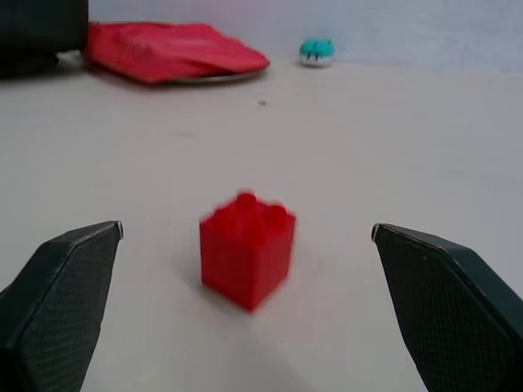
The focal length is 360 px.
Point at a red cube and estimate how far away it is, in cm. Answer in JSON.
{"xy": [246, 248], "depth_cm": 15.1}
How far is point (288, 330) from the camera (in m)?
0.154
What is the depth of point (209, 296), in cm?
17.3
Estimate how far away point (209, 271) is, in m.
0.173
